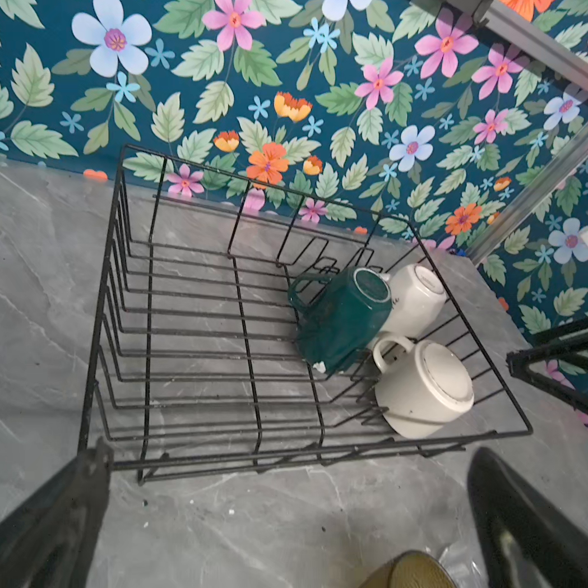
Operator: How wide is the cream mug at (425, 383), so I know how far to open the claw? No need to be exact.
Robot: 110 mm.
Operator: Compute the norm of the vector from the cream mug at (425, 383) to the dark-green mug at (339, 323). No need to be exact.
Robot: 110 mm.
